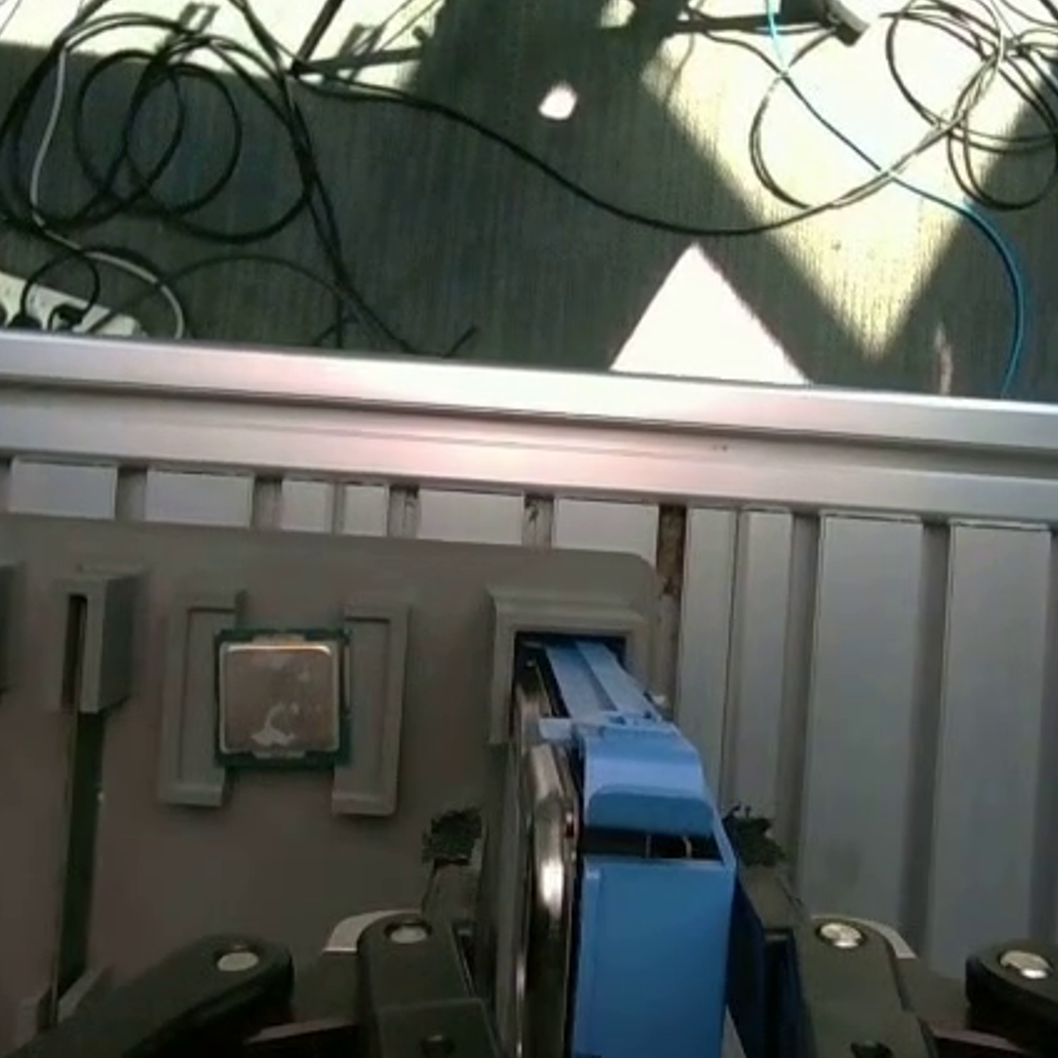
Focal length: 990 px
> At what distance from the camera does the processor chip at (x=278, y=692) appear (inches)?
10.5 inches.
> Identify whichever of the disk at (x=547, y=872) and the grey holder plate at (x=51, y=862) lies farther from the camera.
The grey holder plate.
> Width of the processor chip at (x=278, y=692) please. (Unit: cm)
3.3 centimetres.
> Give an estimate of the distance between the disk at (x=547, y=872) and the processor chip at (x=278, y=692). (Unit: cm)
15.2 centimetres.
